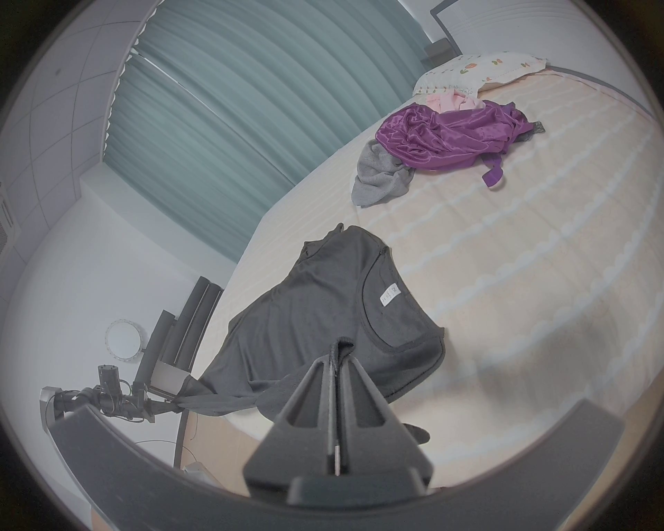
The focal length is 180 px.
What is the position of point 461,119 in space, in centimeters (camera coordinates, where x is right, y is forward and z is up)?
(24.3, 22.9, 27.3)

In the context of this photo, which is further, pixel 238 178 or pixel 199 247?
pixel 199 247

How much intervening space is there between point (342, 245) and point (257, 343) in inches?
12.32

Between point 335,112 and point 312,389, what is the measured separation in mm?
1671

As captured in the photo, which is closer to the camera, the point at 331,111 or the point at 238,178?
the point at 331,111

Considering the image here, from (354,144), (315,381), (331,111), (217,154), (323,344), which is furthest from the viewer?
(217,154)

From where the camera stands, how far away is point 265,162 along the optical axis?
1.487 meters

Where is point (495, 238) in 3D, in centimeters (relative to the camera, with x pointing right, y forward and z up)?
(21.2, 18.1, 3.6)

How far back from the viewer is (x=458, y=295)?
7.28 inches

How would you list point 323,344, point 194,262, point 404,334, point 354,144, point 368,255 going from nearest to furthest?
point 404,334 < point 323,344 < point 368,255 < point 354,144 < point 194,262

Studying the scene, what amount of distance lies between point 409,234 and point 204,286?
8.307 ft

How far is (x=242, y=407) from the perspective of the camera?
27.6 cm

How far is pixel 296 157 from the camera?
1445 millimetres

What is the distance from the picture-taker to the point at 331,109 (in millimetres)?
1139

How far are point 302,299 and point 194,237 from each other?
8.648ft

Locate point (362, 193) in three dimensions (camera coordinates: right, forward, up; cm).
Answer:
(7.7, 42.8, 18.2)

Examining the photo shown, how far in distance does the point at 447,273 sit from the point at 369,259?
140 millimetres

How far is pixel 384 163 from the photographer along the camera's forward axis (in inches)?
14.20

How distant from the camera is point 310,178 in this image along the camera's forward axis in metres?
1.123

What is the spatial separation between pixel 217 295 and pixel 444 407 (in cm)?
261.4

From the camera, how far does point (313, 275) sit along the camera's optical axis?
15.58 inches

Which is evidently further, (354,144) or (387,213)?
(354,144)

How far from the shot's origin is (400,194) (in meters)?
0.359
